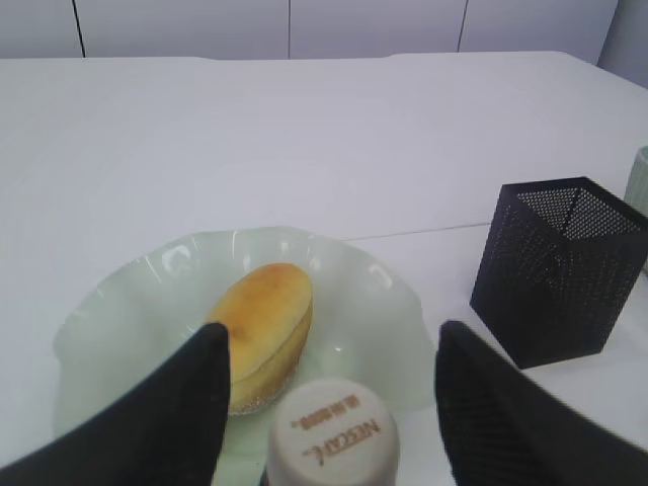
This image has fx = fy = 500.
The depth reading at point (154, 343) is 33.2cm.
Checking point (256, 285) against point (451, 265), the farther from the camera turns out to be point (451, 265).
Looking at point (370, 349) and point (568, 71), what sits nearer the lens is point (370, 349).
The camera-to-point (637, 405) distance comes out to 33.1cm.
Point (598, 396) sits 33.7cm from the camera.
